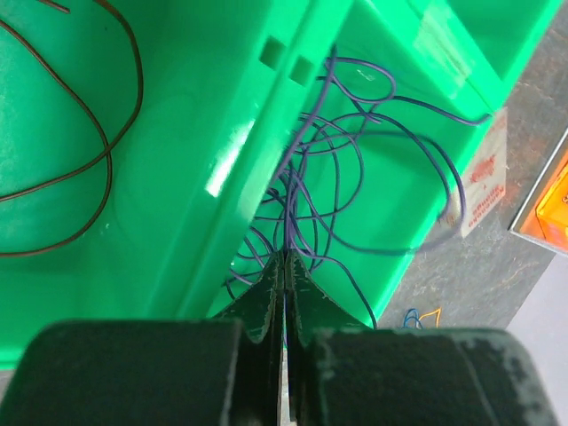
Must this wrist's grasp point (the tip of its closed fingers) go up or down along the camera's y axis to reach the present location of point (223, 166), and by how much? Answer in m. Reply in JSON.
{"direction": "up", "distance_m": 0.032}

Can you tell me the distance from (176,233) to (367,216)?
0.400 feet

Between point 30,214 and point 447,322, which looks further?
point 447,322

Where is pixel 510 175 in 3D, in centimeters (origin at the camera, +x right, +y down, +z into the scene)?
(25.7, -4.5, 40.1)

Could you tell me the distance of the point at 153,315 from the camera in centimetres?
10.4

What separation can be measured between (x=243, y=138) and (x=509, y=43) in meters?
0.140

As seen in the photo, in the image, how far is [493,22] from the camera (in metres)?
0.161

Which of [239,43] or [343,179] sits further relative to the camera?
[343,179]

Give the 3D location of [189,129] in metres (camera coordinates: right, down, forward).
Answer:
(-0.030, -0.025, 0.102)

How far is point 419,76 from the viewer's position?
0.427 ft

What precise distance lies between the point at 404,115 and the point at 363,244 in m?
0.071

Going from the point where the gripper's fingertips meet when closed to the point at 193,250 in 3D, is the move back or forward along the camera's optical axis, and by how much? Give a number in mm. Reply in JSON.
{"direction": "back", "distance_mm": 47}

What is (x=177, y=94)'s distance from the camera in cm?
11.4

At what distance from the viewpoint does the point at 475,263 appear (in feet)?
1.508

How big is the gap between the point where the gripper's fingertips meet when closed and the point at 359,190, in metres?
0.073

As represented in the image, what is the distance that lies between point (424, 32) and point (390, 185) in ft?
0.284

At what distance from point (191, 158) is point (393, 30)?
7.3 cm

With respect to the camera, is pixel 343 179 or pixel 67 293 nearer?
pixel 67 293

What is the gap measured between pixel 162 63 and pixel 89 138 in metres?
0.043

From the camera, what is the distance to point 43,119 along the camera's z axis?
0.424 ft

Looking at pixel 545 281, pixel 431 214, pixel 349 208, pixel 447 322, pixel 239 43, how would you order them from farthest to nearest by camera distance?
pixel 545 281
pixel 447 322
pixel 349 208
pixel 431 214
pixel 239 43

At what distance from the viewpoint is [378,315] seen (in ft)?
0.614

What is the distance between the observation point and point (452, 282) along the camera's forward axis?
1.450ft

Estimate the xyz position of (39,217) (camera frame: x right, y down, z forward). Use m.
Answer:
(-0.104, 0.002, 0.143)

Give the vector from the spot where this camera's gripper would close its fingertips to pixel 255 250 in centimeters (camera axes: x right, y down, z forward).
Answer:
(-1.8, 0.3, 5.9)

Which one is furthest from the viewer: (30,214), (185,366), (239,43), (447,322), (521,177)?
(447,322)

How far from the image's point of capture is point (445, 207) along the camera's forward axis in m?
0.176
